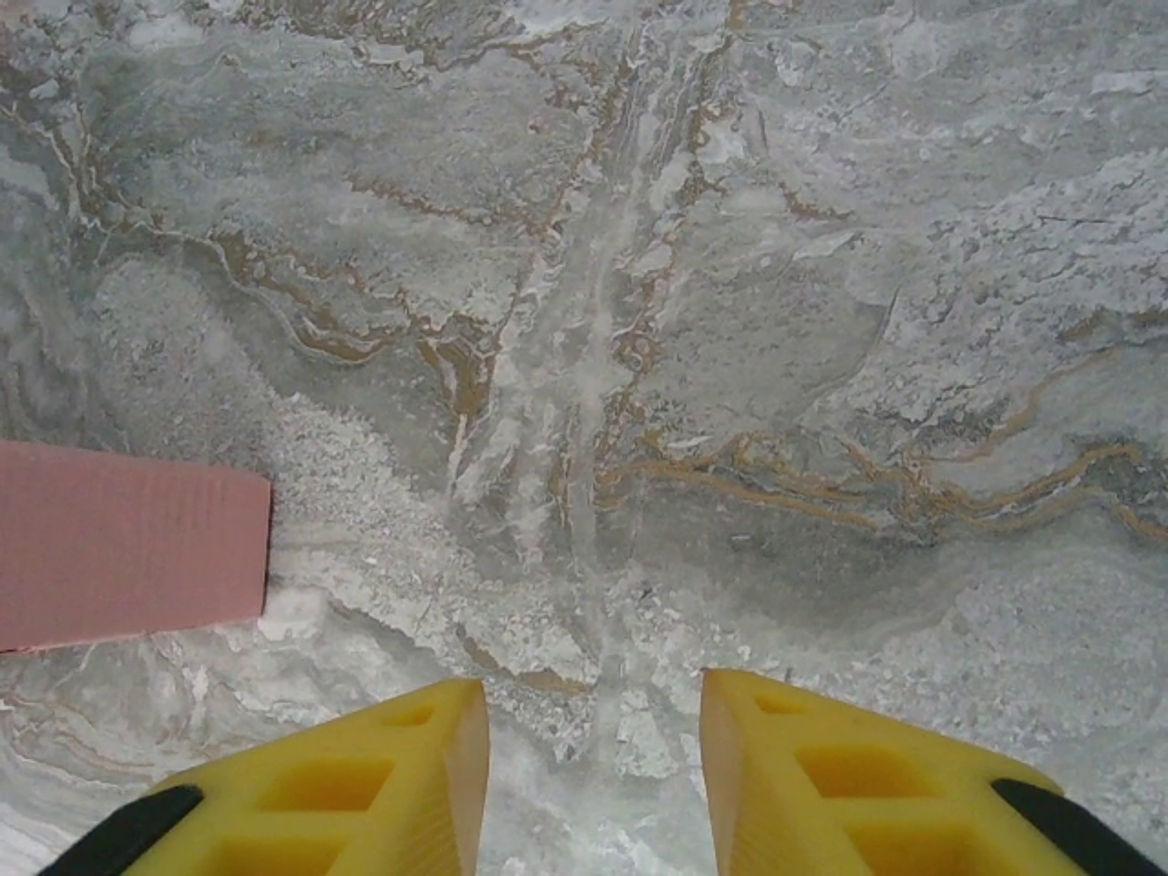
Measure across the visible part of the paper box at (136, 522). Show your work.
Actual size ≈ 4.2 cm
Endpoints: (136, 458), (136, 634)
Size in the image = 634 - 458 = 176 px
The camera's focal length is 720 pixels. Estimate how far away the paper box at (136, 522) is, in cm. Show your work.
Distance from the camera = focal length · actual size / size in the image = 720 · 4.2 / 176 = 17.2 cm
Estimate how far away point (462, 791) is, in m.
0.08
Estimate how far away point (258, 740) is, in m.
0.20
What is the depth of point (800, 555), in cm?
16.3
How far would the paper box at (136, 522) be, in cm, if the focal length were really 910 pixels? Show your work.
Distance from the camera = focal length · actual size / size in the image = 910 · 4.2 / 176 = 21.7 cm
